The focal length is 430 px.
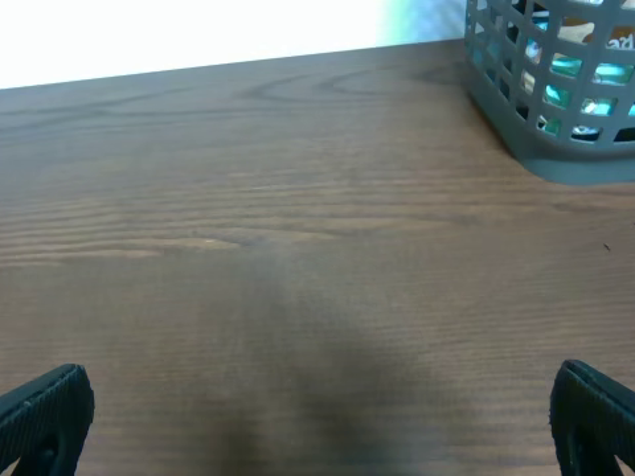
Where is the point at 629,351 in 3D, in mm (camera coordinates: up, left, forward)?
(-63, -173, 247)

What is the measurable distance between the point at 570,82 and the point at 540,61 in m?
0.028

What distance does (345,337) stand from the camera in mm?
260

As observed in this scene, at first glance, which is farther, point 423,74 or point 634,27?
point 423,74

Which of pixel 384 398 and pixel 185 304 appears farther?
pixel 185 304

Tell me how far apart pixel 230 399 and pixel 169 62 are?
1.592ft

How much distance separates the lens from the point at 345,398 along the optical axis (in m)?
0.233

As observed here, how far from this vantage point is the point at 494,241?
312 millimetres

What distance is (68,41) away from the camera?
0.534 m

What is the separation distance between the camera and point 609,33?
25.8cm

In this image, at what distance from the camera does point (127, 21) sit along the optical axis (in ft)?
1.725

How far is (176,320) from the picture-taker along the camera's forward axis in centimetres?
27.4

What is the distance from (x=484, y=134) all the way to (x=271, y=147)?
201mm

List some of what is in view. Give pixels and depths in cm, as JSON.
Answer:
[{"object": "container", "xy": [589, 98], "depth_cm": 29.1}]

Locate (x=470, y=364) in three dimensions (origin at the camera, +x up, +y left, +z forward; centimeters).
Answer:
(-7.1, -8.5, 24.5)

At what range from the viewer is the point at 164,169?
39.7cm

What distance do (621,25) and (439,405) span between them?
0.783 ft

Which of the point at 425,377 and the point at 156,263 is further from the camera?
the point at 156,263
